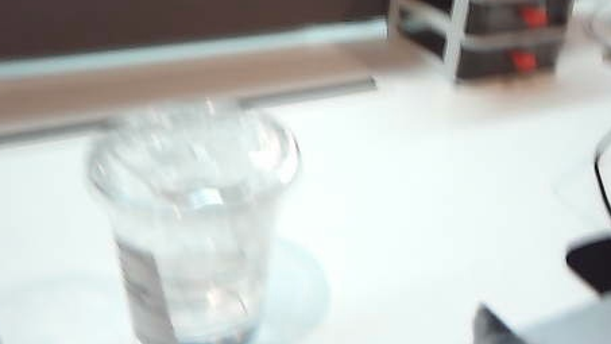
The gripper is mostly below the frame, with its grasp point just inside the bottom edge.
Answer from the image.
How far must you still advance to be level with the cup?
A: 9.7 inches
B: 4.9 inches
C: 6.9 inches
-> B
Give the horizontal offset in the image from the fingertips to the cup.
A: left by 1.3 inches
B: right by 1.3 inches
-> A
